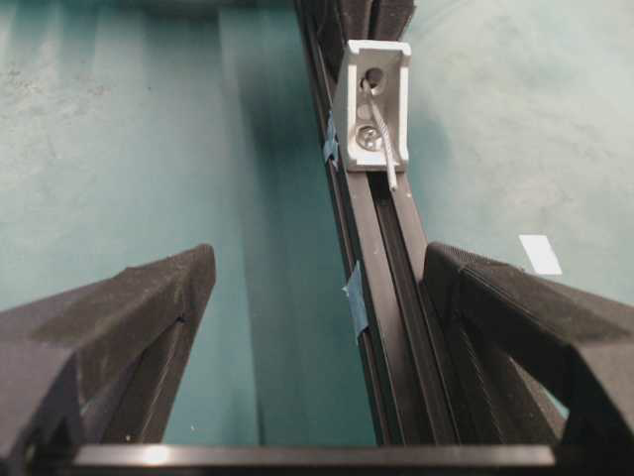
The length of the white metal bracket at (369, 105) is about 3.7 cm.
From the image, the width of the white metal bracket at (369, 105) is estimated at 2.3 cm.
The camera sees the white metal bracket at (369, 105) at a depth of 19.8 cm.
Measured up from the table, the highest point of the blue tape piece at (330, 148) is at 3.4 cm.
